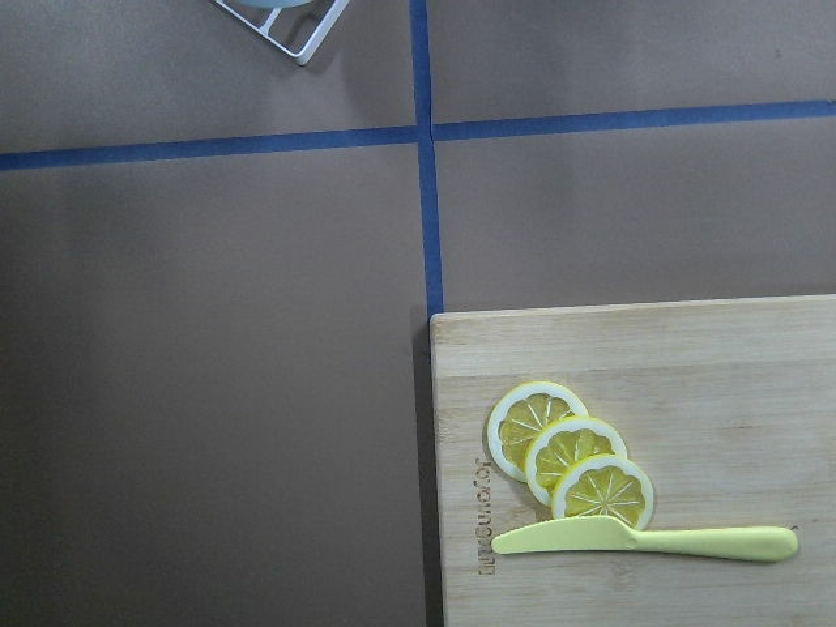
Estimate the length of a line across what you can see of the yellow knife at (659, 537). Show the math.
Actual size: about 16.9 cm
Edge pixels: (505, 533), (797, 542)
Apparent size = sqrt((797 - 505)^2 + (542 - 533)^2) = 292 px
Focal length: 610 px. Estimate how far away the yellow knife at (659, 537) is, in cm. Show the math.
Depth = focal length * actual size / apparent size = 610 * 16.9 / 292 = 35.3 cm
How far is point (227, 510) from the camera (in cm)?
37.1
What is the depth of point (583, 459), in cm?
34.5
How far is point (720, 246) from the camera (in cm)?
35.7
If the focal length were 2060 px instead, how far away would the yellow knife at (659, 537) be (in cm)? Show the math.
Depth = focal length * actual size / apparent size = 2060 * 16.9 / 292 = 119.2 cm
